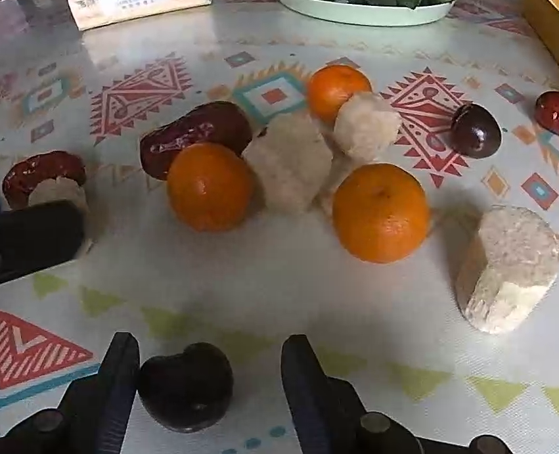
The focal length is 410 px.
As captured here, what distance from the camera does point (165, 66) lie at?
0.259 metres

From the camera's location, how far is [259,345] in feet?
0.426

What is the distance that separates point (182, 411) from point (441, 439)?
79mm

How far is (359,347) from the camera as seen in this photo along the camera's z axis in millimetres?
128

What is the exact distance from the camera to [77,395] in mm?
80

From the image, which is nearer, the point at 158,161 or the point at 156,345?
the point at 156,345

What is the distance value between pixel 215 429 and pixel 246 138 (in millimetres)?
114

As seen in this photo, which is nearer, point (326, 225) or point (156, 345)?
point (156, 345)

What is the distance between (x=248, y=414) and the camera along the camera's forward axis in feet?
0.377

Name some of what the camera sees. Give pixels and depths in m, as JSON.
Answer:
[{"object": "dark plum", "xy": [186, 395], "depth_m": 0.099}]

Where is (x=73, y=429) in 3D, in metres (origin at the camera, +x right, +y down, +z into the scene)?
(-0.042, 0.043, 0.070)

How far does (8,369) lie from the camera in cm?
12.3

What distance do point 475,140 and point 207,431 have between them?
162 mm

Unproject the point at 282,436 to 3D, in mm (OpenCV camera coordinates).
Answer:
(3, 63, 110)

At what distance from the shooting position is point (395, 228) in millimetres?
127

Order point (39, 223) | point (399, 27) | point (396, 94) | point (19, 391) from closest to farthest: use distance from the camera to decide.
point (39, 223), point (19, 391), point (396, 94), point (399, 27)

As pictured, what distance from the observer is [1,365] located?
0.124 metres
